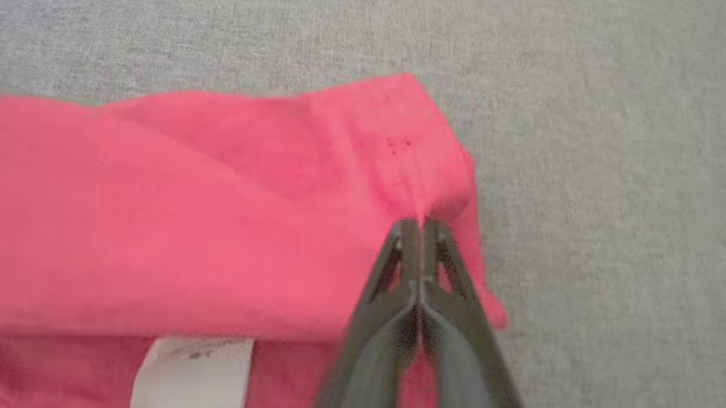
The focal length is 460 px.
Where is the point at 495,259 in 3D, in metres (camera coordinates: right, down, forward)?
(0.045, 0.019, 0.151)

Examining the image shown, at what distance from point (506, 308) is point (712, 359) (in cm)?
7.3

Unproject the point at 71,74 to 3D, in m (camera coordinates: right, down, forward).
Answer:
(-0.102, -0.046, 0.171)

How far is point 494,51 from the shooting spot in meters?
0.188

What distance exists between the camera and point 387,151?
140 millimetres

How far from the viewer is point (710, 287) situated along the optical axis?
0.494 ft

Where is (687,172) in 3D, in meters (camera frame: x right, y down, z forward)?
(0.129, -0.013, 0.169)

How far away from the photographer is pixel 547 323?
0.470 ft

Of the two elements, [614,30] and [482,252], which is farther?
[614,30]

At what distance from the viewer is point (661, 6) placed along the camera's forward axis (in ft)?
0.691

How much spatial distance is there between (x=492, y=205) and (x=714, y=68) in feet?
0.458

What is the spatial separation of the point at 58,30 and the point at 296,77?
9.0 cm

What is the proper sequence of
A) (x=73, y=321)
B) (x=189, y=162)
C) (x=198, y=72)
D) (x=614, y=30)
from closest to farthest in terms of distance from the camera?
(x=73, y=321)
(x=189, y=162)
(x=198, y=72)
(x=614, y=30)

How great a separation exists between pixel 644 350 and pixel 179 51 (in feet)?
0.640

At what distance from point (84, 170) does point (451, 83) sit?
126 mm

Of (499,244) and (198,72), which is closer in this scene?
(499,244)

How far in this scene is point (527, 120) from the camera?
0.174 m

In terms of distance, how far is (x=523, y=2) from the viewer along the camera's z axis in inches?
7.99

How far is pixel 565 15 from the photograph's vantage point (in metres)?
0.201

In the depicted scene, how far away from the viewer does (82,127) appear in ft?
0.464

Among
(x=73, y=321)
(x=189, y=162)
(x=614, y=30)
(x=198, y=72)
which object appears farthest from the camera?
(x=614, y=30)

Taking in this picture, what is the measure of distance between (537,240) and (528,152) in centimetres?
3.5

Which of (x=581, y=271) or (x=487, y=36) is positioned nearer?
(x=581, y=271)
